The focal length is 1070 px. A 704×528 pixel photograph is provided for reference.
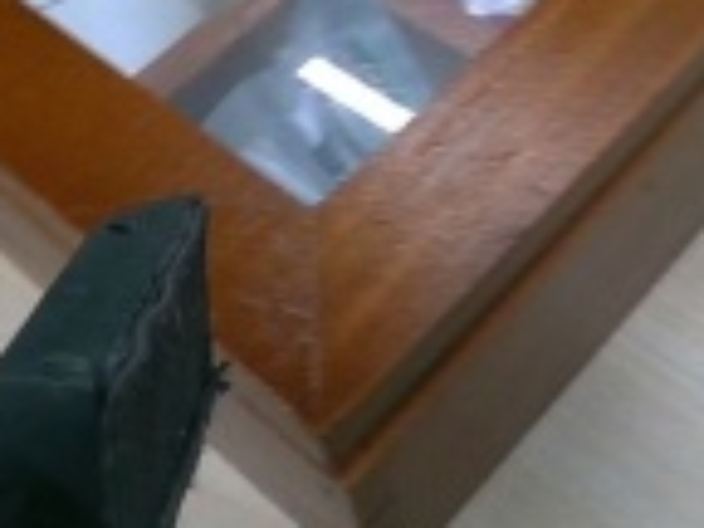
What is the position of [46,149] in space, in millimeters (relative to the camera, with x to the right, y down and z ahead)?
(-41, -16, 144)

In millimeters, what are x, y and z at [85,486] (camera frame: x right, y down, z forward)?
(-17, 14, 70)

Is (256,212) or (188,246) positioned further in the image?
(256,212)

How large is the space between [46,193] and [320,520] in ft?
0.198

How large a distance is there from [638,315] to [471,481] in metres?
0.045

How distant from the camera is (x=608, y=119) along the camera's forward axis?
0.135m

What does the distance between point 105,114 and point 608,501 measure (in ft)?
0.326

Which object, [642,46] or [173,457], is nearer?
[173,457]

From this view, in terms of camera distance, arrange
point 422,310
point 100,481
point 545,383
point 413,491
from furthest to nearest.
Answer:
point 545,383
point 413,491
point 422,310
point 100,481

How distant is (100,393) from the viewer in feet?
0.227

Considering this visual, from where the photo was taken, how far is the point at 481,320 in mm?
133

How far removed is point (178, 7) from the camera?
16.7cm

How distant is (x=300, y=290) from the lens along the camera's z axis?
0.128 meters

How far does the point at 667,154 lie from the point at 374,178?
4.4 cm

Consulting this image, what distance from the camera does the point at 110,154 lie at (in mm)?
142

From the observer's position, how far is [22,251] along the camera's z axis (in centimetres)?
18.6

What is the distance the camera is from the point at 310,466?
0.132m
